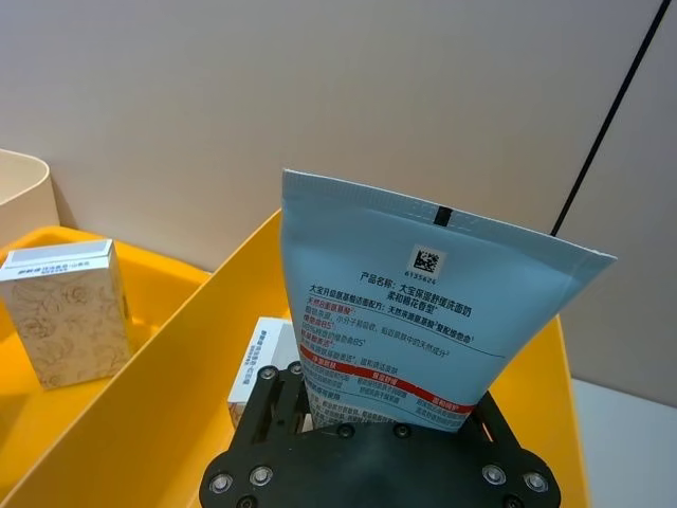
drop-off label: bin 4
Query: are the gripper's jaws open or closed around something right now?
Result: closed on a tube
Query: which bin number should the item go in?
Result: it should go in bin 4.
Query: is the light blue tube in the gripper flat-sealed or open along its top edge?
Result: sealed flat
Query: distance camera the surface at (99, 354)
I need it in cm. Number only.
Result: 29.6
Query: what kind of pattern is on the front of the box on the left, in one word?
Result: floral
